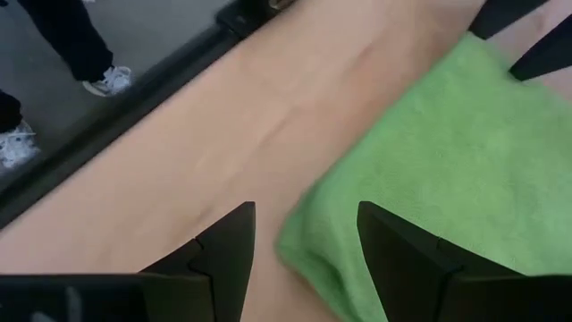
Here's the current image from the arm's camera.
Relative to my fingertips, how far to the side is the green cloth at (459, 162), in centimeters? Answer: Roughly 8.9 centimeters right for the green cloth at (459, 162).
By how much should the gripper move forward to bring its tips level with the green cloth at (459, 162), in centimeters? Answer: About 5.8 centimeters along the axis.
